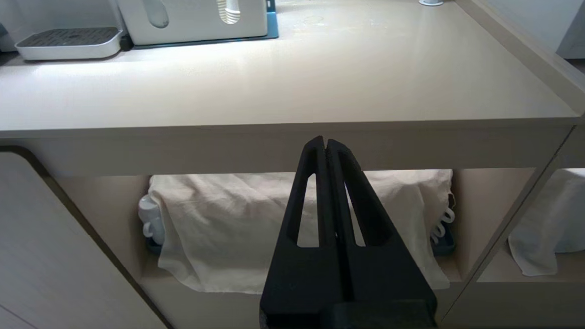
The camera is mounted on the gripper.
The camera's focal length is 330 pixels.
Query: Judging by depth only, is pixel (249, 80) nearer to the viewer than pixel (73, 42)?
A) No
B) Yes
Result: B) Yes
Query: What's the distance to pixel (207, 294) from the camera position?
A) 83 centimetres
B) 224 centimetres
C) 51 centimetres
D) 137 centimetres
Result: A) 83 centimetres
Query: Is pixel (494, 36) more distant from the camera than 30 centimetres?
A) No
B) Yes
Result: B) Yes
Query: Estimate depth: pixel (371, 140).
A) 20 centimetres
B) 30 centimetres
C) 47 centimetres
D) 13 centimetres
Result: C) 47 centimetres
